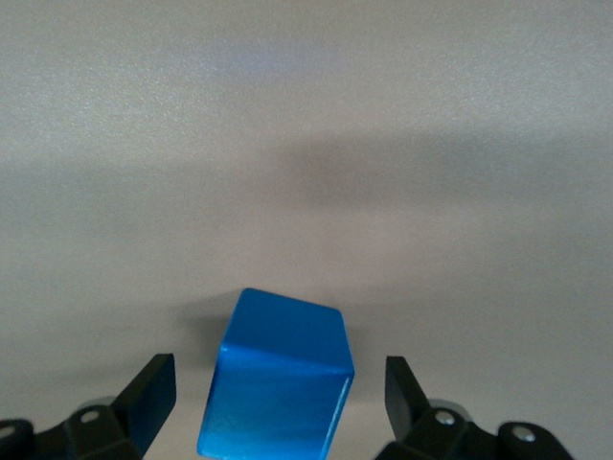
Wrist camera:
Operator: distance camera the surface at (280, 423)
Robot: Roughly 13.7 cm from the viewpoint.
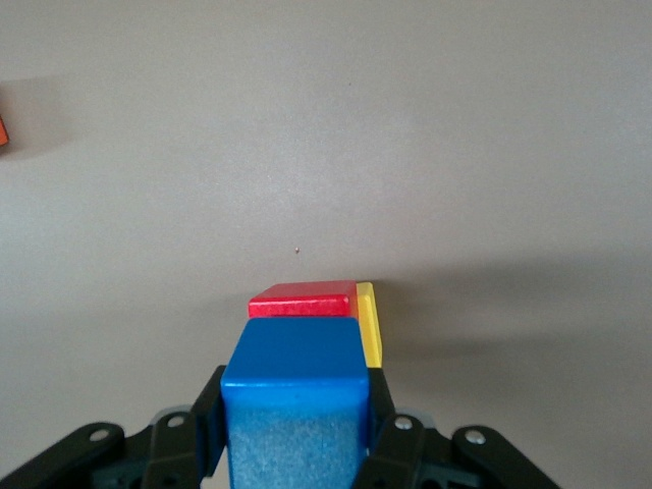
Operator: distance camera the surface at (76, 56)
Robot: Roughly 29.1 cm from the viewpoint.
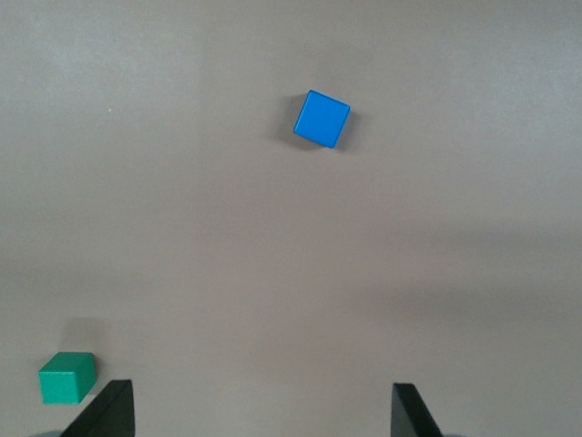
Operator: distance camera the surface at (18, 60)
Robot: Roughly 52.4 cm from the viewpoint.
